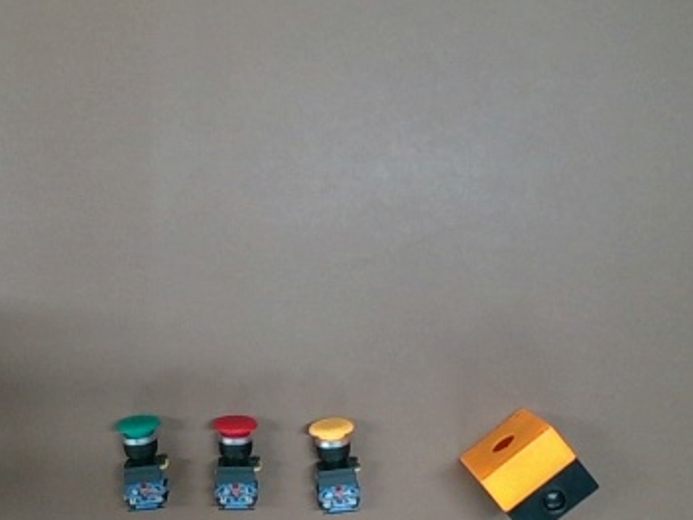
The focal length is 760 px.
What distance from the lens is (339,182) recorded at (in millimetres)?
667

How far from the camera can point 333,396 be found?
67.1 centimetres

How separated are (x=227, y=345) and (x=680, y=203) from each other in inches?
16.08

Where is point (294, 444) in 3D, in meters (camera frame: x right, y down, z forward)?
(-0.047, 0.165, 0.668)

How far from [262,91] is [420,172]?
15.0cm

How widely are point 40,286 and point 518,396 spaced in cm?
43.3

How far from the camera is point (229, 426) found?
2.081 feet

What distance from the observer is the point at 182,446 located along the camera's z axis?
0.66 m

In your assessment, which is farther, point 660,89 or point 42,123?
point 660,89

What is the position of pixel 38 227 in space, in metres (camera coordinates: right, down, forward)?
(-0.267, -0.029, 0.643)

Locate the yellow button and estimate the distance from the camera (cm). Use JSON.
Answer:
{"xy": [333, 463], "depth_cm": 64.7}

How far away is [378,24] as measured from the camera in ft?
2.19

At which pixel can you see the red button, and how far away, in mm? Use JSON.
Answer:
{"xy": [235, 463], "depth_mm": 638}

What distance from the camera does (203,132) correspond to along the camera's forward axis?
2.148 feet

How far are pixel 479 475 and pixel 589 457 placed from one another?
0.13 m

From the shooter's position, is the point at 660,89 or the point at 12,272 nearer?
the point at 12,272

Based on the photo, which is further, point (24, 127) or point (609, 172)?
point (609, 172)

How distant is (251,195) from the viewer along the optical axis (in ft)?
2.17

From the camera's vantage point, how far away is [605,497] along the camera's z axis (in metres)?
0.70
